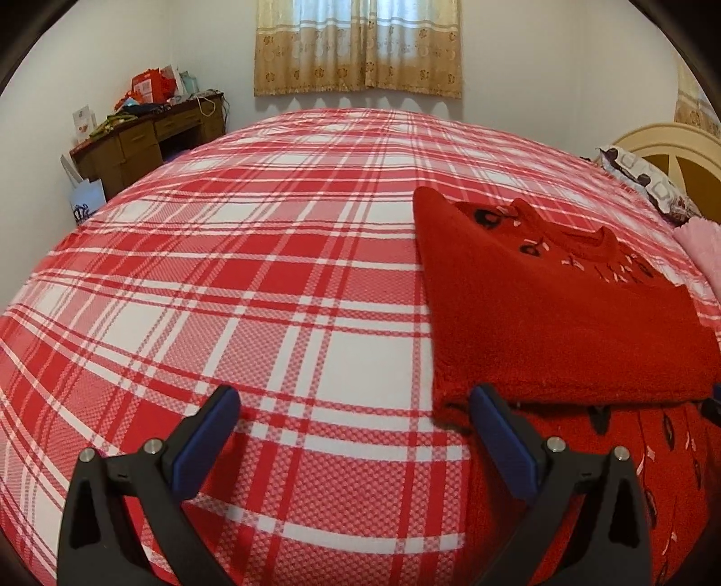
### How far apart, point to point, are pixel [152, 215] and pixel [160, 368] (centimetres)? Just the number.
23.9

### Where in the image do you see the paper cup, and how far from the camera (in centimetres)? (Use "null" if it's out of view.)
null

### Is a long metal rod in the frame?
No.

